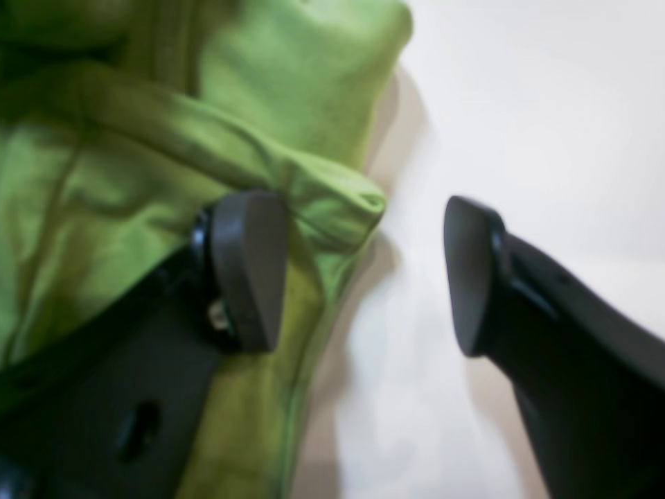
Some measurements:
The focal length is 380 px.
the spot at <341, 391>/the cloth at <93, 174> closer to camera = cloth at <93, 174>
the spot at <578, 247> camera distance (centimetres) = 13.5
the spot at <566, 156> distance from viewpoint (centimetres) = 13.4
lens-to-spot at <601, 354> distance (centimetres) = 5.5
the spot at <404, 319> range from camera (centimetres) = 14.1
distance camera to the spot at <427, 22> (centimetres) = 13.5
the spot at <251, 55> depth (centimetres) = 11.0
